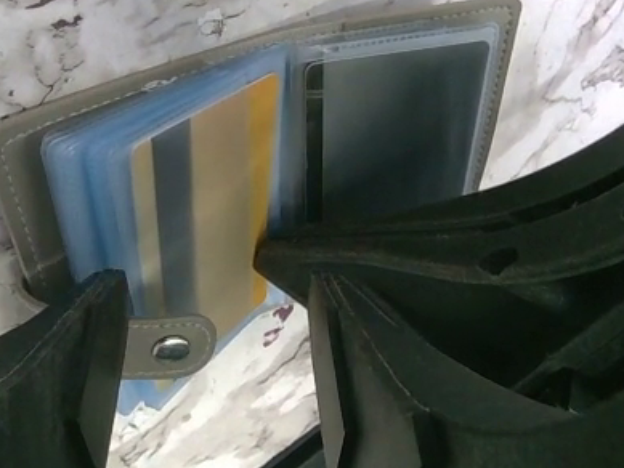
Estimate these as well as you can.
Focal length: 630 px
I'd like to know how much farther the surface at 621,39 is than the surface at 427,23 from where the camera is.
0.122m

Calculate the distance from the surface at 427,23 to the surface at 621,39.
0.169m

When you look at this picture and think about how far things are from the camera, which would you say is nearer, the surface at 406,438 or the surface at 185,58?
the surface at 406,438

